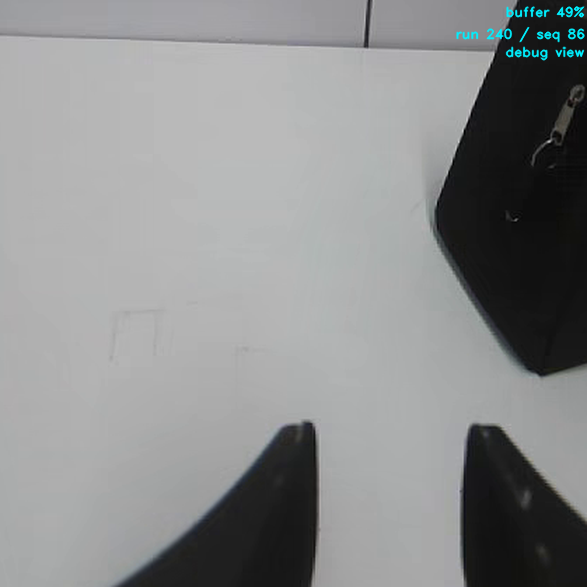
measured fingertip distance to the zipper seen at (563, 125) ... 0.299m
